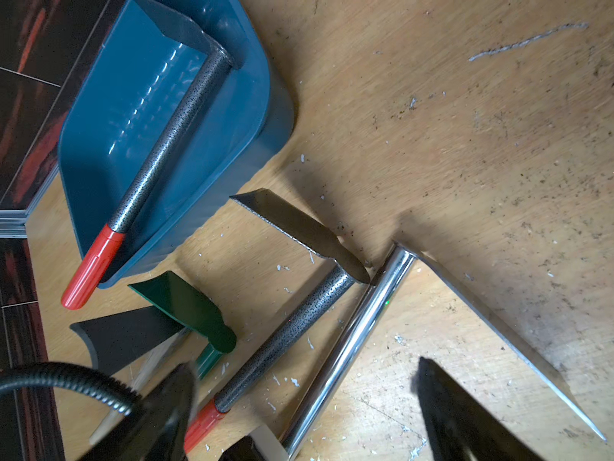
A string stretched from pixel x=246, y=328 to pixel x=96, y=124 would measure 36.3 cm.
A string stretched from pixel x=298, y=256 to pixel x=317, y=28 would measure 21.5 cm.
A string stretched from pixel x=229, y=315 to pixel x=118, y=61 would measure 33.8 cm.
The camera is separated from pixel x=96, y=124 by 37.6 cm.
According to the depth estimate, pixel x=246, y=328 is 30.3 cm from the camera.
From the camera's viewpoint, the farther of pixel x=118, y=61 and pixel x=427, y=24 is pixel x=118, y=61.
